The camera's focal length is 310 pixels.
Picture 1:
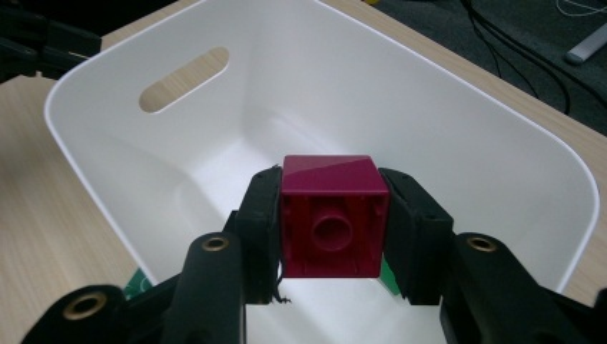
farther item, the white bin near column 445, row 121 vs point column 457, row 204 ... point column 457, row 204
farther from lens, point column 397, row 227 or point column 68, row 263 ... point column 68, row 263
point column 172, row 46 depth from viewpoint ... 22.0 centimeters
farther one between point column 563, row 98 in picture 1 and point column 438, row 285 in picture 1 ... point column 563, row 98 in picture 1
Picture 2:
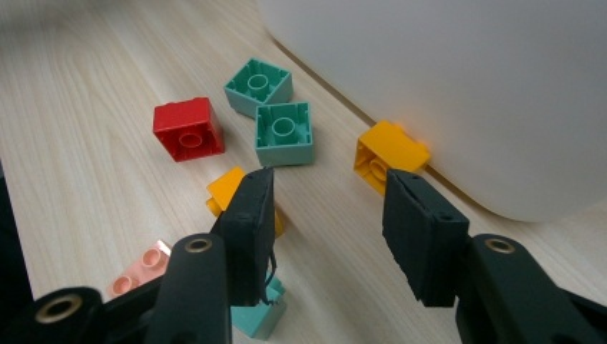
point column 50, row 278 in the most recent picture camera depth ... 16.3 centimeters
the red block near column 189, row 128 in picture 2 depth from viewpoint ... 17.7 centimeters
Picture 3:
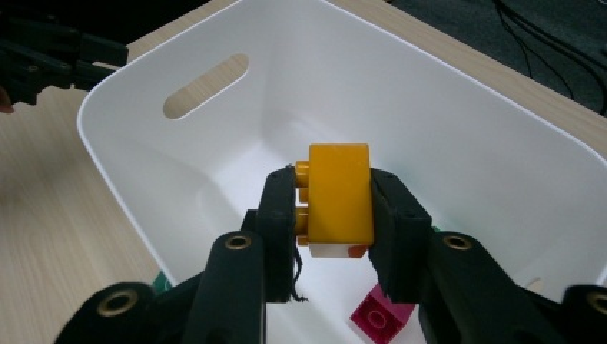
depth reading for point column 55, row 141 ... 36.8 centimeters
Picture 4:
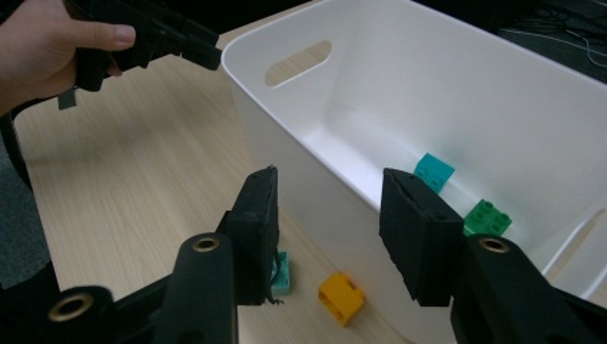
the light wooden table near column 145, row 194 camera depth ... 33.3 centimeters
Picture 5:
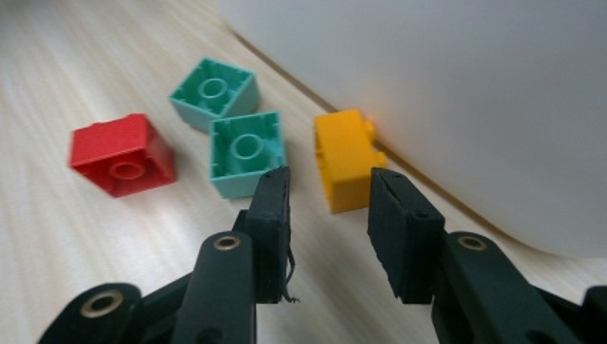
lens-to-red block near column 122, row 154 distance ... 12.7 centimeters
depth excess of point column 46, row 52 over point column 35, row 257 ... 7.0 centimeters
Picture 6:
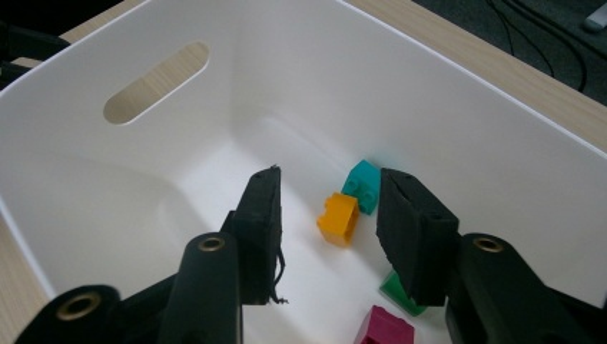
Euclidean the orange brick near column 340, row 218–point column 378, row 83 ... 9.7 centimeters
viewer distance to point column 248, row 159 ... 29.1 centimeters
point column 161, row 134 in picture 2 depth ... 17.3 centimeters
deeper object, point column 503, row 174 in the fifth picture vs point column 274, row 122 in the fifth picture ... point column 274, row 122 in the fifth picture
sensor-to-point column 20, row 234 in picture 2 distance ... 17.7 centimeters
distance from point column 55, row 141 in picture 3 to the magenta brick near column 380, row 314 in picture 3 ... 40.5 centimeters
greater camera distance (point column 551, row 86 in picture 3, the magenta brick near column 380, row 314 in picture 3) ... point column 551, row 86 in picture 3
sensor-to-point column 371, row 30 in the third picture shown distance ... 20.6 centimeters
